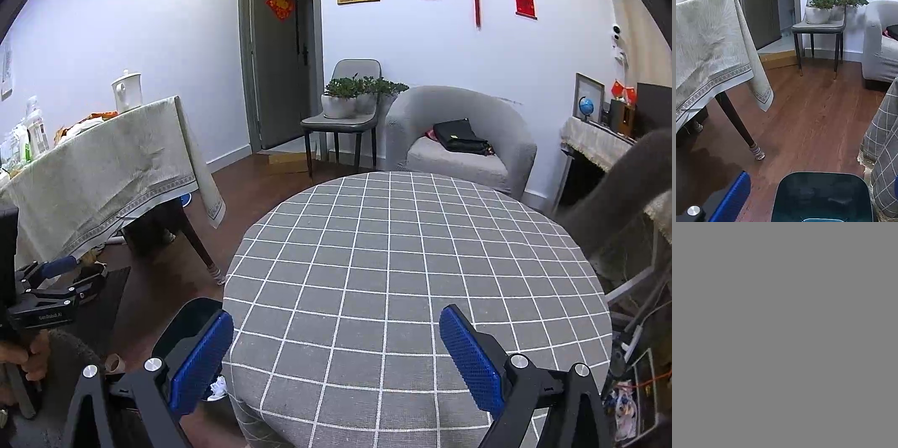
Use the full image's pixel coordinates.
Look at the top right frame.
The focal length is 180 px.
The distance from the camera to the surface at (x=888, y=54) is 100.7 centimetres.
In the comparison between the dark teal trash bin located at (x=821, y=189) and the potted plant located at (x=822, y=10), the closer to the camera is the dark teal trash bin.
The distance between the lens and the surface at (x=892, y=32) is 116.4 centimetres.
